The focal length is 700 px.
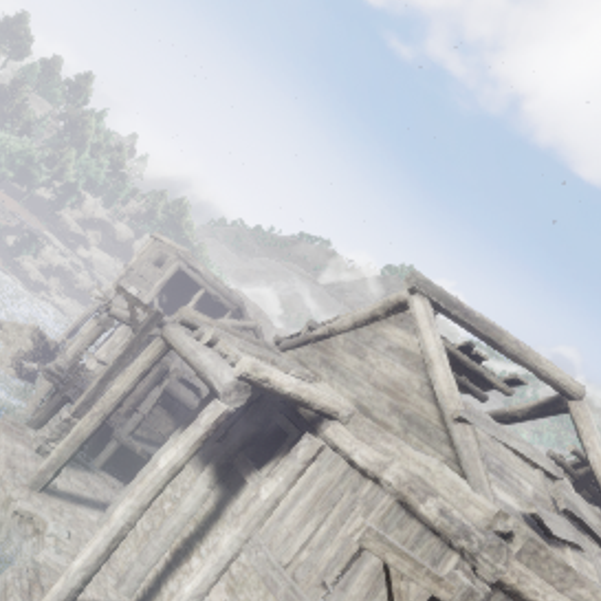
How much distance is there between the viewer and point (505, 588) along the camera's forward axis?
9.41 meters

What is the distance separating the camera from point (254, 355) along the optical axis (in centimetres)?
1485

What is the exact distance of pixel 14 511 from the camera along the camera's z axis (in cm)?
1480

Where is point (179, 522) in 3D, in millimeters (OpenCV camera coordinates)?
(-2484, 4650, 14567)

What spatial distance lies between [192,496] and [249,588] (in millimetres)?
3105

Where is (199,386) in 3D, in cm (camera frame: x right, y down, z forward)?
(-346, 304, 2449)

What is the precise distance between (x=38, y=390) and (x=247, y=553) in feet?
62.4

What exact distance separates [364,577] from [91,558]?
4784 mm

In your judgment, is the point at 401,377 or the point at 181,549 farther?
the point at 181,549

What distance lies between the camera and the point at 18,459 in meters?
17.2

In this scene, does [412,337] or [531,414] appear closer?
[412,337]

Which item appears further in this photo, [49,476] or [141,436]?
[141,436]

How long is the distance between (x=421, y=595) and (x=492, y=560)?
108cm

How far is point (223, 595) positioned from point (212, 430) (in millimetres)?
2953

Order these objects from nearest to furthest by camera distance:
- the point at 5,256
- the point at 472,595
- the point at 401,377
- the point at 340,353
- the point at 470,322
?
the point at 472,595
the point at 401,377
the point at 470,322
the point at 340,353
the point at 5,256

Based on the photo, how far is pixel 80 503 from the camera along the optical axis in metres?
17.4

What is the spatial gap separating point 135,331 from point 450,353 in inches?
340

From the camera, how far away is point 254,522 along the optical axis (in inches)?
505

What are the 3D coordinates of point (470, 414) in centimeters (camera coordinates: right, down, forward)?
(272, 185, 1105)

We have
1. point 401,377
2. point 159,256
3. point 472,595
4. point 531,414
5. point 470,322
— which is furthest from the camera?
point 159,256

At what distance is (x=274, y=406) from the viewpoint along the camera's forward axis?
1492 cm

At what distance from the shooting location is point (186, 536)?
14.4 metres

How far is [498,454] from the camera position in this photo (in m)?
10.9
